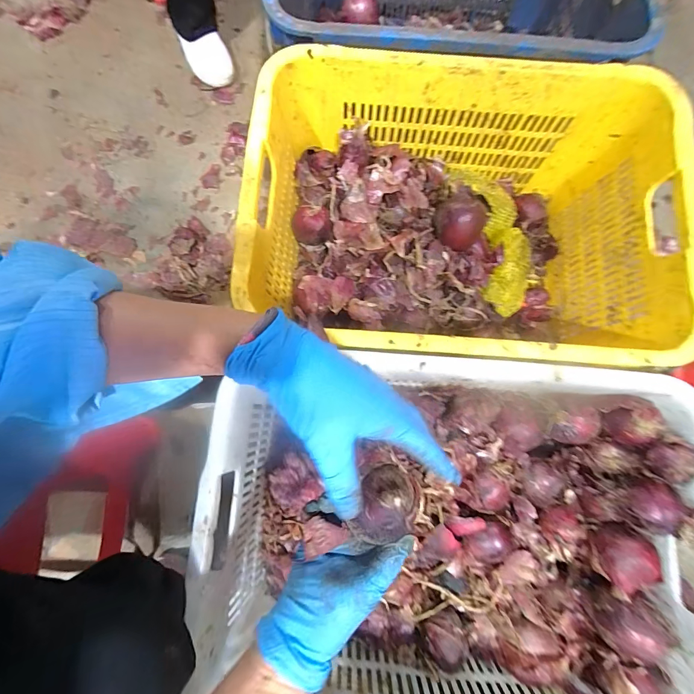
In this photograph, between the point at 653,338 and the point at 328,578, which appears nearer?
the point at 328,578

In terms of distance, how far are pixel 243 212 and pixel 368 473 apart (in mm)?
362

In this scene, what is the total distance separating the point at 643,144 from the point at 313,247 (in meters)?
0.54

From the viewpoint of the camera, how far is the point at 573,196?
704 mm

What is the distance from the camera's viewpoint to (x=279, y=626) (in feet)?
0.95

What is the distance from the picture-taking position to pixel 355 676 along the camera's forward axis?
47.6 cm

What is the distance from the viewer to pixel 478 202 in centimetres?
59.9

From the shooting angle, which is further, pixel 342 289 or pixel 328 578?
pixel 342 289

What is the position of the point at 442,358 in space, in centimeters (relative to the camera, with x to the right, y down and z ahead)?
(11.9, 1.4, 44.4)

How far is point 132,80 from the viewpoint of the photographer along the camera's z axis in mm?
859

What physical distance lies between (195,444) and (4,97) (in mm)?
961

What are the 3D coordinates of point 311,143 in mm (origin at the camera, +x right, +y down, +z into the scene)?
(-65, -378, 660)

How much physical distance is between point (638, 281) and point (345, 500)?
0.57 meters

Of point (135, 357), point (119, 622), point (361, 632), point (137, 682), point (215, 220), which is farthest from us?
point (215, 220)

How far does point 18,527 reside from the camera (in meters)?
0.66

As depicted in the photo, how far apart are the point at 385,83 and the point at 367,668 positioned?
0.85m

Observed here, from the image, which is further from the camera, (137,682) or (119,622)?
(119,622)

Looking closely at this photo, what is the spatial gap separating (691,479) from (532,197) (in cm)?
57.0

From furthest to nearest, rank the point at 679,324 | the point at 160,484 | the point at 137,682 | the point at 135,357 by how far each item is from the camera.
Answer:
1. the point at 160,484
2. the point at 679,324
3. the point at 137,682
4. the point at 135,357

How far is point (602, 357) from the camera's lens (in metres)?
0.43

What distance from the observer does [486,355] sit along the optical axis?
1.448 feet

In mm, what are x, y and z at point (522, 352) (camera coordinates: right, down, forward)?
(216, 6, 438)

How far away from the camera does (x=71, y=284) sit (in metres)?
0.21
